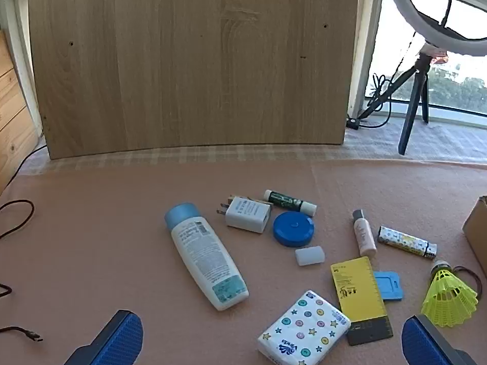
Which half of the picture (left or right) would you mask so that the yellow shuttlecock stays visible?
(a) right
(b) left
b
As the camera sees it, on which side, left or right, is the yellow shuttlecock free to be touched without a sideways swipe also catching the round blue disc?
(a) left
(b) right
b
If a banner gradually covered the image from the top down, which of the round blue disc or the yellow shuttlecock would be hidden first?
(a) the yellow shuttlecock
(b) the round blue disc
b
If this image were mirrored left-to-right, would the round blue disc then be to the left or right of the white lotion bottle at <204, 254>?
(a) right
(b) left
b
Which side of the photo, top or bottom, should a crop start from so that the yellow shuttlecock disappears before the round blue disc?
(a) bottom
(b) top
a
